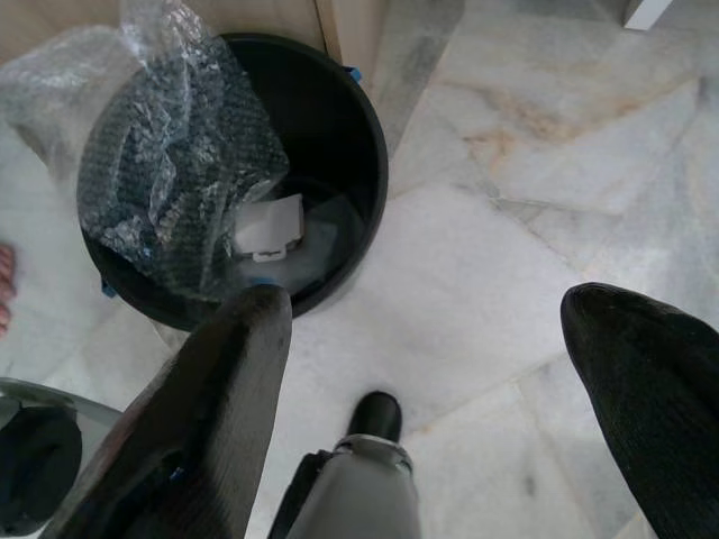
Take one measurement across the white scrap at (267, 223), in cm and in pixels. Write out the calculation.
Actual span: about 8.3 cm
Edge pixels: (264, 201), (274, 260)
Span in pixels = sqrt((274 - 264)^2 + (260 - 201)^2) = 60 px
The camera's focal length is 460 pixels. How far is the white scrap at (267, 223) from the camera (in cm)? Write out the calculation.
Depth = focal length * actual span / span in pixels = 460 * 8.3 / 60 = 63.6 cm
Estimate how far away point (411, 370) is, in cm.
63.3
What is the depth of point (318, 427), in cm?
63.3
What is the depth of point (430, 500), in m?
0.615
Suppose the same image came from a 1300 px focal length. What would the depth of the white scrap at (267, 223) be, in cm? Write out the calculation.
Depth = focal length * actual span / span in pixels = 1300 * 8.3 / 60 = 179.8 cm
